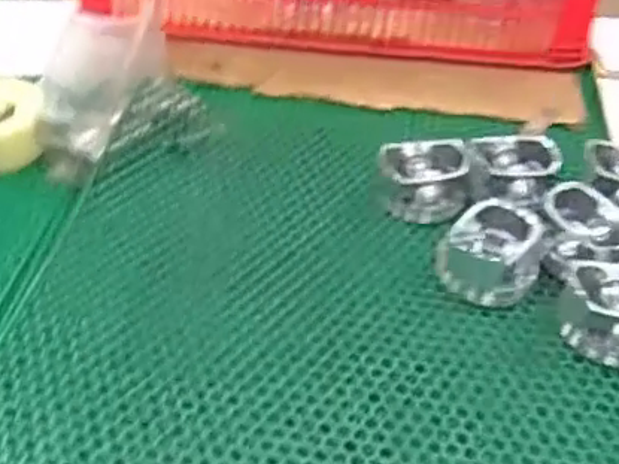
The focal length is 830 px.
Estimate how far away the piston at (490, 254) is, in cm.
66.0
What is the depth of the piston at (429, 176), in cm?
73.4
